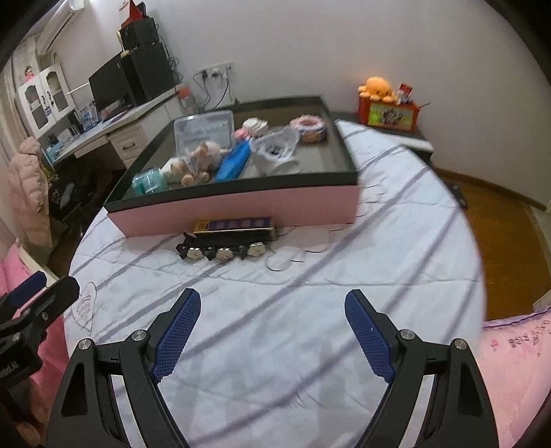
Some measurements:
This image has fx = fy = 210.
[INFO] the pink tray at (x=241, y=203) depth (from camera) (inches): 7
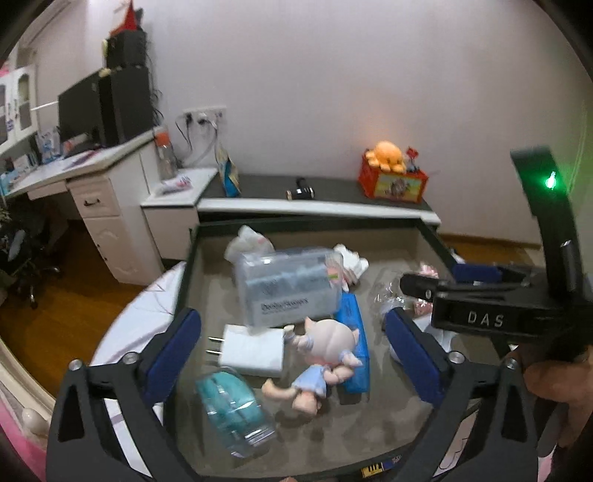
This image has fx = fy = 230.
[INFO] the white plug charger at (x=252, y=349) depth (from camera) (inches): 6
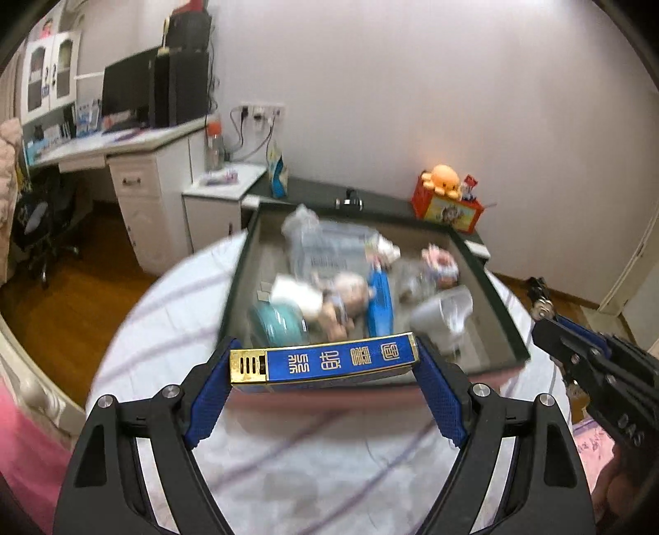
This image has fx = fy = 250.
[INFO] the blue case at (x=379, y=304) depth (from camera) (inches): 10
